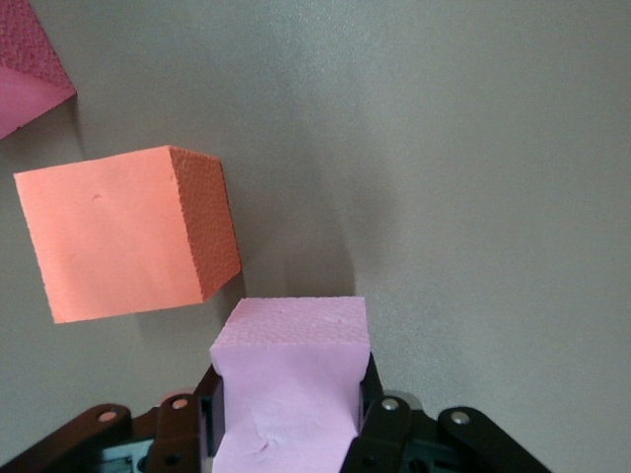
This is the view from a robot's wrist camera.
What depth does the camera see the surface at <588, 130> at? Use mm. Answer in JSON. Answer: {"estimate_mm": 184}
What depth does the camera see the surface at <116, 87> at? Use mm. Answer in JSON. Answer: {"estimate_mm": 194}
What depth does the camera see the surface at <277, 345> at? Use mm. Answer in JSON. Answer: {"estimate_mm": 129}
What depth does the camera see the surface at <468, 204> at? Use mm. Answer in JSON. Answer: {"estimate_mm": 193}
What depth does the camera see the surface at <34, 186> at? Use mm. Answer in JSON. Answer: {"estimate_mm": 142}
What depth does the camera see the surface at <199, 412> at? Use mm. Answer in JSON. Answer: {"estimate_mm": 112}
